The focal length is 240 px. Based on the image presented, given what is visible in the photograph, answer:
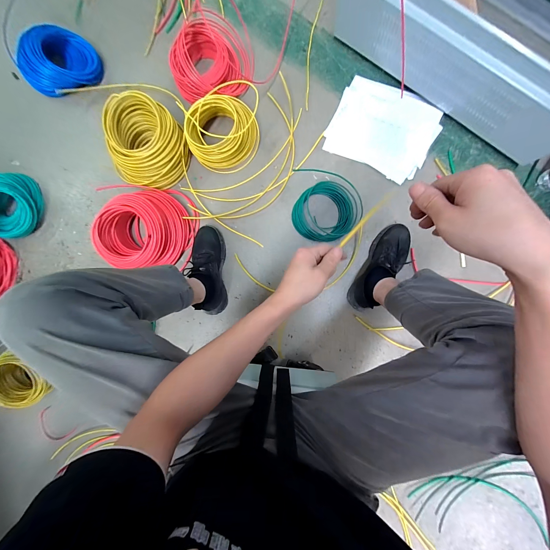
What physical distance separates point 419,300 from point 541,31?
90.1cm

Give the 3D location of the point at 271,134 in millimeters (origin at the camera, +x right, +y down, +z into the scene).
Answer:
(-12, -454, 763)

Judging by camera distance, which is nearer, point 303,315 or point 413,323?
point 413,323

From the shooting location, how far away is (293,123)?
29.72 inches

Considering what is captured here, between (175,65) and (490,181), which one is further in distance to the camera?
(175,65)

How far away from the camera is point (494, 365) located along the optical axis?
10.27 inches

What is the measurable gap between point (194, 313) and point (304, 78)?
0.848m

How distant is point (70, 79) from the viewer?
779 millimetres

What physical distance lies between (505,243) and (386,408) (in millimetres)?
263

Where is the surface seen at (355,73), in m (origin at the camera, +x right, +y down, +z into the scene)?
(0.253, -0.632, 0.739)

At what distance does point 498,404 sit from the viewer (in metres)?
0.249

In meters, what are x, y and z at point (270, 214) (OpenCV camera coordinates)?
(-0.015, -0.198, 0.772)

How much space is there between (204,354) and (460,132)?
931 mm

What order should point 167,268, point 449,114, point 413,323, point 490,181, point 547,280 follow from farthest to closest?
point 449,114 > point 167,268 > point 413,323 > point 490,181 > point 547,280

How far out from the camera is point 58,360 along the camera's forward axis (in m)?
0.284

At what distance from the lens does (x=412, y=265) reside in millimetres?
730

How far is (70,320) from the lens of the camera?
0.288 metres

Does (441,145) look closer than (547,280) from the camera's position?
No

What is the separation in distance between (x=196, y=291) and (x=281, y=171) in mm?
467

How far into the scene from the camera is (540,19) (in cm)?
65.0

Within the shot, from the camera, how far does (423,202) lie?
0.822 feet

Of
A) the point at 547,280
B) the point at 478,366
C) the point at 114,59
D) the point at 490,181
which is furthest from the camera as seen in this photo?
the point at 114,59

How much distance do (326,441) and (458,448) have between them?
18.6 cm
